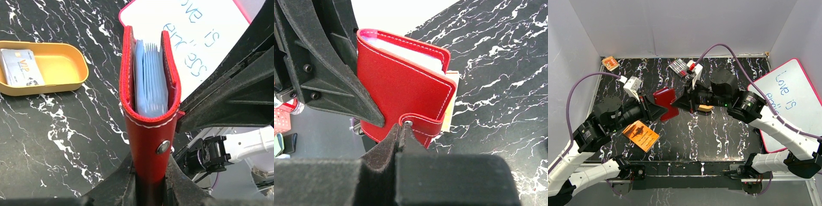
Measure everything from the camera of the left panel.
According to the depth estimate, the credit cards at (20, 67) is 44.4 cm from the camera.
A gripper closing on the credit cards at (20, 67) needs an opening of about 6.5 cm.
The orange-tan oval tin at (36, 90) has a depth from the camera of 45.4 cm.
